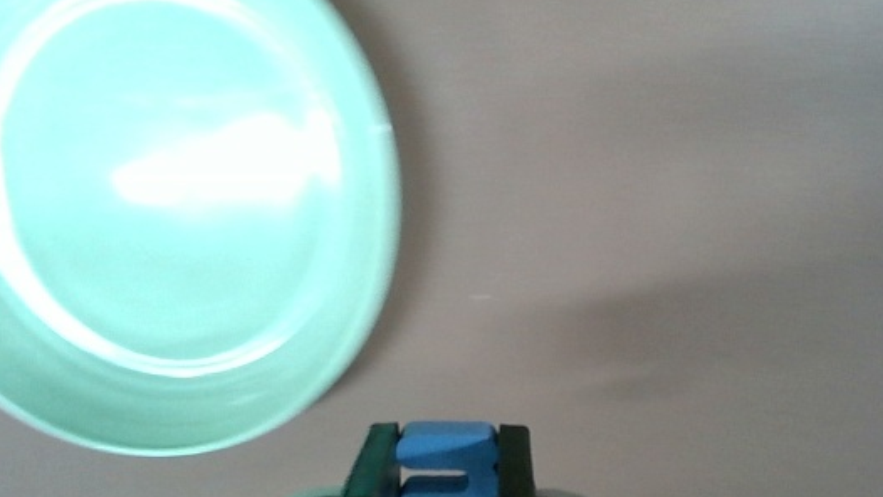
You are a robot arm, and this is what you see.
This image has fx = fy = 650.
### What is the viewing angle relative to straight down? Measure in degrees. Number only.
15

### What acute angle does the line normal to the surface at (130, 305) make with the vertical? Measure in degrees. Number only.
1

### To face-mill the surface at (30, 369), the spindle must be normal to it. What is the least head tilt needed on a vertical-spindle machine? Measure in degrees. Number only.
38

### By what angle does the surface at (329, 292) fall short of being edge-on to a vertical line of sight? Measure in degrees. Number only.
56

